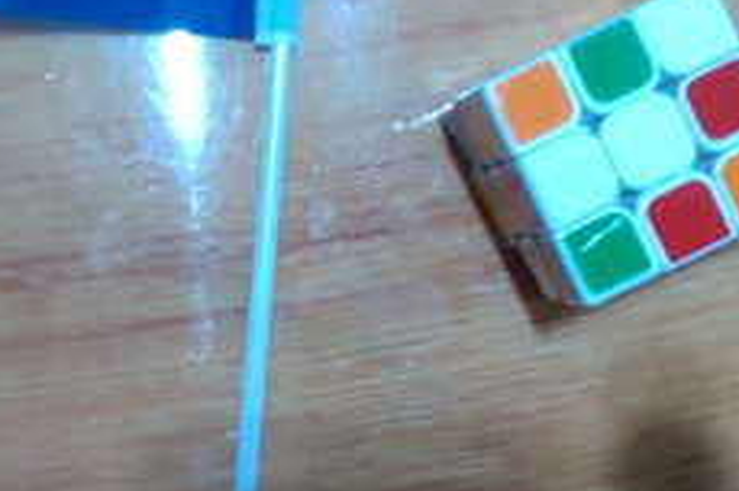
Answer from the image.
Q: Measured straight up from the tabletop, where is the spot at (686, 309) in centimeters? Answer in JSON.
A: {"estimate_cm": 0.0}
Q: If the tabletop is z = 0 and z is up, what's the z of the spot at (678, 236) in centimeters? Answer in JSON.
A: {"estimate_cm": 5.7}
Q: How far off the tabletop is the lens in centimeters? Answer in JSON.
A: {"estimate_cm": 37.7}
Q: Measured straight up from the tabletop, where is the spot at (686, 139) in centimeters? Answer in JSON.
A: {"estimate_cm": 5.7}
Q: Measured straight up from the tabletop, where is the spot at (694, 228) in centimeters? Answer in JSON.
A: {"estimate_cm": 5.7}
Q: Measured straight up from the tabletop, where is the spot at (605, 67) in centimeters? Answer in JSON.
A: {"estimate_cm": 5.6}
